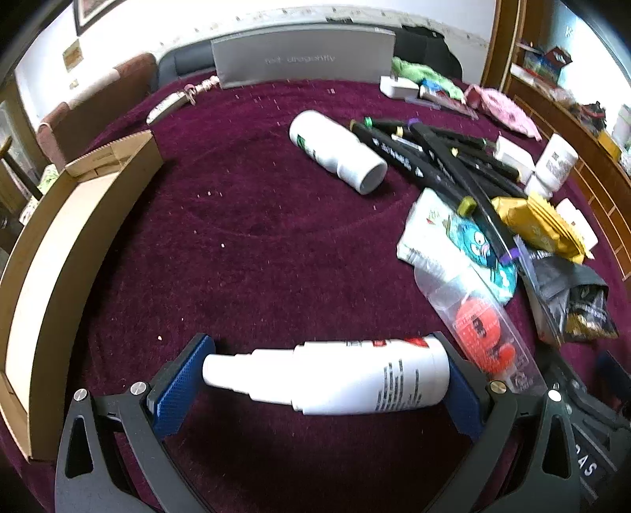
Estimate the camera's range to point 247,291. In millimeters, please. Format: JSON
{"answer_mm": 130}
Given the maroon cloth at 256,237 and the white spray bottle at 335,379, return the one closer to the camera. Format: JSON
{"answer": "white spray bottle"}
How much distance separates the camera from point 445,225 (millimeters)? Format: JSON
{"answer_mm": 128}
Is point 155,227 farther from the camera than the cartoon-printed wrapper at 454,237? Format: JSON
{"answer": true}
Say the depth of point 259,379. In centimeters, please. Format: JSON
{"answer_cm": 8.7}
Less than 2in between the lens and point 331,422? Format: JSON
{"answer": false}
